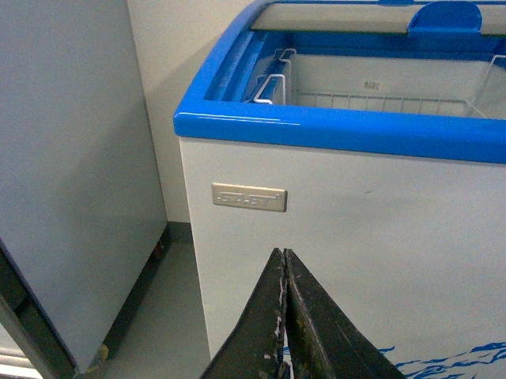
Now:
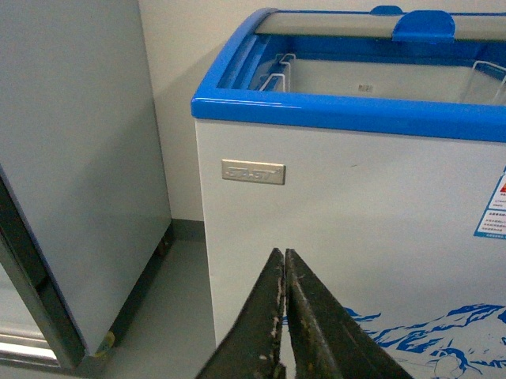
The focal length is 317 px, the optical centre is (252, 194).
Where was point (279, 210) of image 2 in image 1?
[280, 239]
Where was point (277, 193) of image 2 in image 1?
[277, 220]
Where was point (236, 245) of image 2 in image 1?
[230, 275]
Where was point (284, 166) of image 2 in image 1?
[285, 191]
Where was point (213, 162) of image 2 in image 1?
[202, 186]
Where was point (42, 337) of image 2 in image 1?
[27, 358]
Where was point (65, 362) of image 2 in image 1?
out of view
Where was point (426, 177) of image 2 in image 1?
[455, 205]
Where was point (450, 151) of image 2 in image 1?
[486, 176]
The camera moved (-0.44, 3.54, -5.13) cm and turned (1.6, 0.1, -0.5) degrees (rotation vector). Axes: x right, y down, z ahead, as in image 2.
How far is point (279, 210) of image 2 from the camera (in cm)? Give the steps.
Same point in image 1: (280, 239)
Lens distortion: small
Corrected for the turn = (280, 239) rotated by (-1.6, -0.1, 0.5) degrees = (279, 248)
Disparity in y = 248 - 210 = 38 px
Pixels from centre = 248 - 194 = 54 px
Depth = (focal length * move down - pixels from centre * move ahead) / disparity = (317 * 3.54 - 54 * (-5.13)) / 38 = (1122.18 - (-277.02)) / 38 = 1399.2 / 38 = 36.8 cm
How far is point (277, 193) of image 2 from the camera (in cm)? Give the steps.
Same point in image 1: (277, 220)
Lens distortion: small
Corrected for the turn = (277, 220) rotated by (-1.6, -0.1, 0.5) degrees = (276, 229)
Disparity in y = 229 - 193 = 36 px
Pixels from centre = 229 - 194 = 35 px
Depth = (focal length * move down - pixels from centre * move ahead) / disparity = (317 * 3.54 - 35 * (-5.13)) / 36 = (1122.18 - (-179.55)) / 36 = 1301.73 / 36 = 36.2 cm
